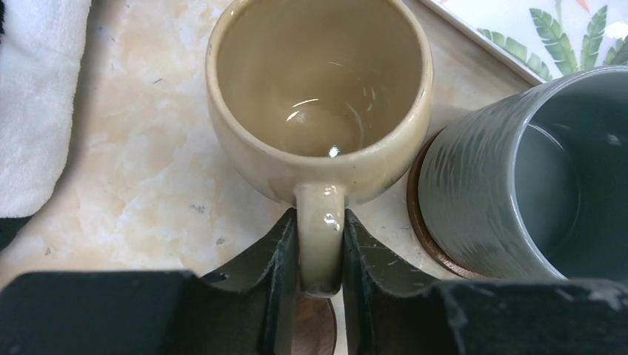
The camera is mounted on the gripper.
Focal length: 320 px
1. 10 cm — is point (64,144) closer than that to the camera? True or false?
false
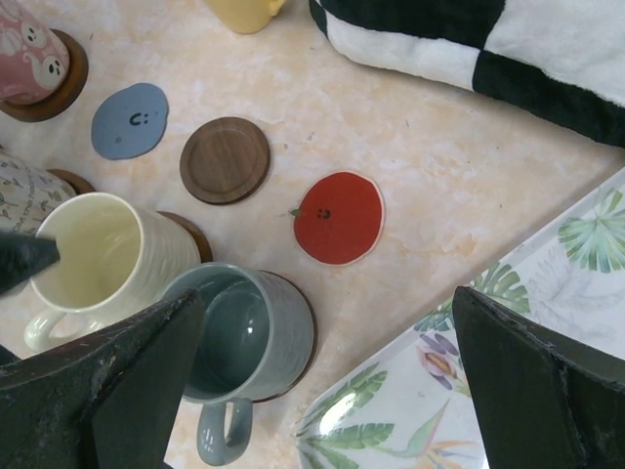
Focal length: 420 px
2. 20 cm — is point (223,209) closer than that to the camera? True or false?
false
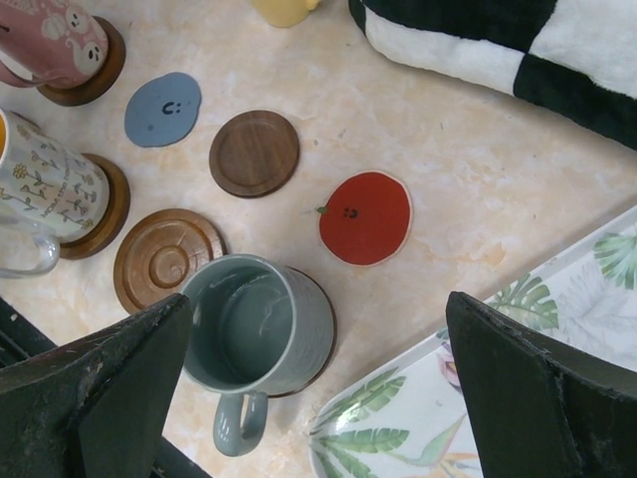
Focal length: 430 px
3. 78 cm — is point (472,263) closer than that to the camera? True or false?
true
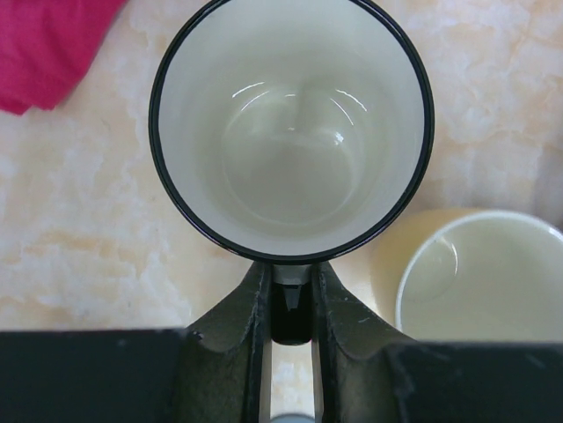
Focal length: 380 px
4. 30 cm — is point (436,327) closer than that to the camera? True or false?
true
